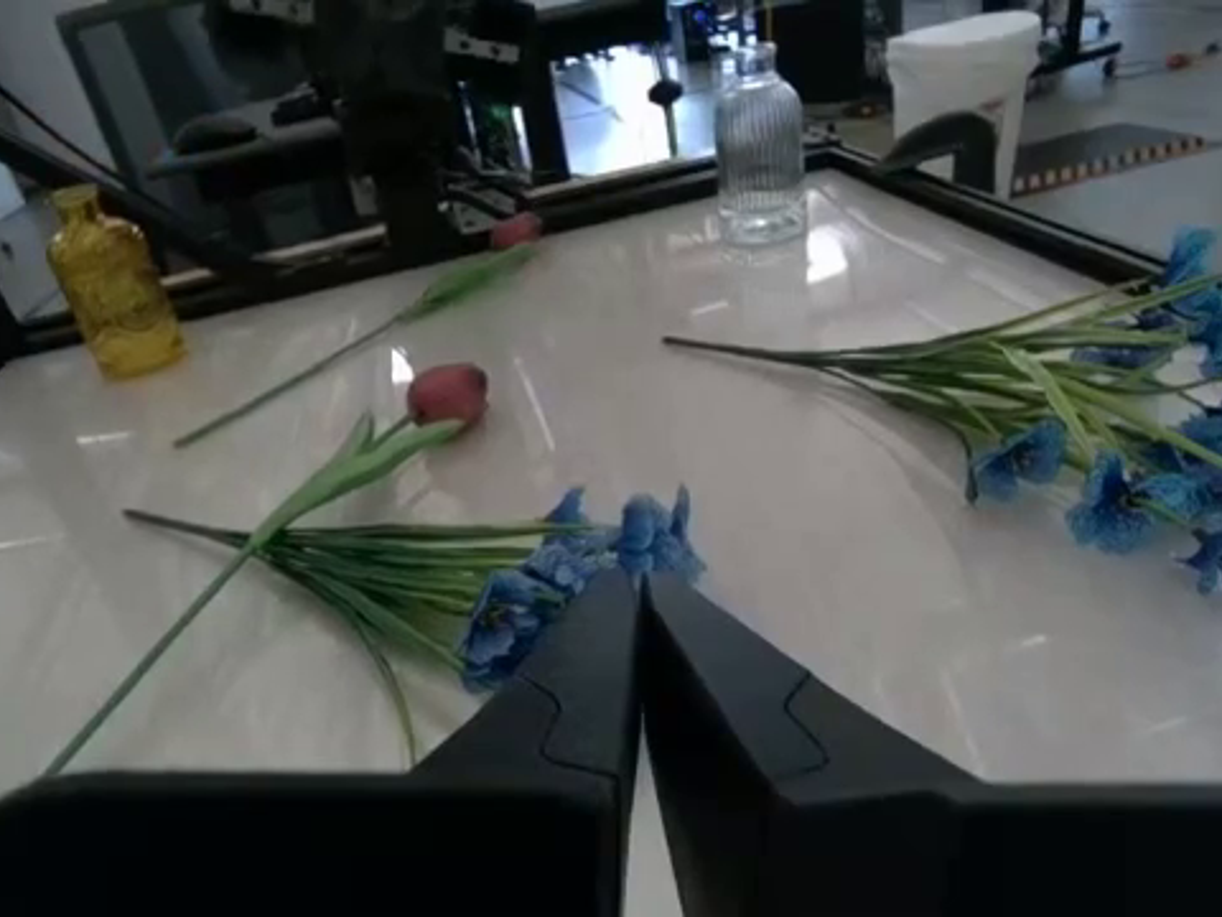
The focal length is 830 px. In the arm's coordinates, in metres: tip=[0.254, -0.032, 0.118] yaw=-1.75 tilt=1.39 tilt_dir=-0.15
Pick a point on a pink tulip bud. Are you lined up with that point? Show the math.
Pink tulip bud: pixel (449, 385)
Spot straight below the gripper: below the picture
Gap right in the picture ≈ -0.088 m
Gap up in the picture ≈ 0.299 m
Picture right, in the arm's axes = (cos(yaw), sin(yaw)) = (cos(-1.75), sin(-1.75)) = (-0.178, -0.984)
Picture up, in the arm's axes = (-sin(yaw), cos(yaw)) = (0.984, -0.178)
Move = gap right × picture right + gap up × picture up = -0.088 × (-0.178, -0.984) + 0.299 × (0.984, -0.178) = (0.310, 0.033) m
New position = tip + move = (0.254, -0.032) + (0.310, 0.033) = (0.564, 0.001) m
Length of the move = √(0.310² + 0.033²) = 0.312 m
Lined up (within 0.02 m)? 0.312 ≥ 0.02, so no
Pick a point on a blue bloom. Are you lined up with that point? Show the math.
Blue bloom: pixel (1027, 457)
Spot straight below the gripper: below the picture
Gap right in the picture ≈ 0.142 m
Gap up in the picture ≈ 0.177 m
Picture right, in the arm's axes = (cos(yaw), sin(yaw)) = (cos(-1.75), sin(-1.75)) = (-0.178, -0.984)
Picture up, in the arm's axes = (-sin(yaw), cos(yaw)) = (0.984, -0.178)
Move = gap right × picture right + gap up × picture up = 0.142 × (-0.178, -0.984) + 0.177 × (0.984, -0.178) = (0.149, -0.171) m
New position = tip + move = (0.254, -0.032) + (0.149, -0.171) = (0.403, -0.203) m
Length of the move = √(0.149² + (-0.171)²) = 0.227 m
Lined up (within 0.02 m)? 0.227 ≥ 0.02, so no
